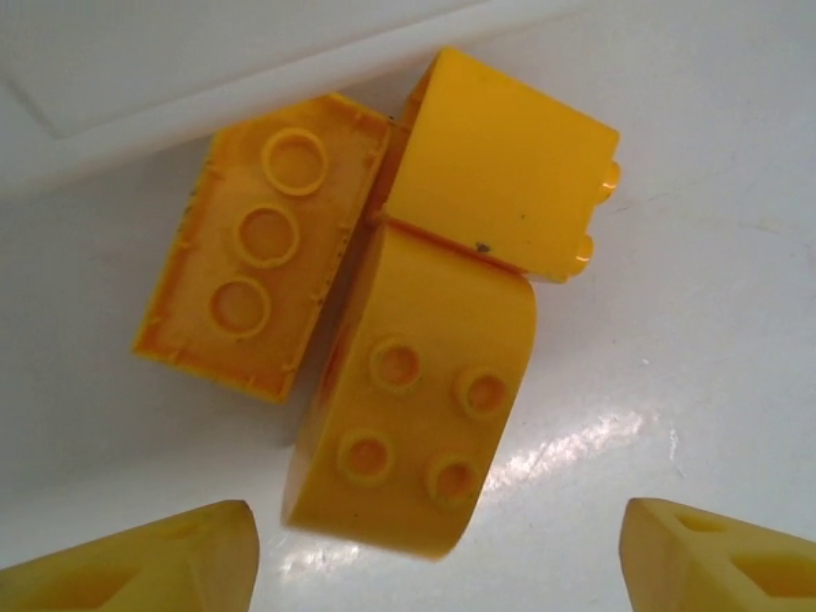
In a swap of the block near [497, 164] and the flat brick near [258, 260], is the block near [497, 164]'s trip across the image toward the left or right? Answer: left
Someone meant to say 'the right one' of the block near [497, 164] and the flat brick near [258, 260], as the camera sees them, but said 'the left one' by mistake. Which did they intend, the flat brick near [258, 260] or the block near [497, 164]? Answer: the block
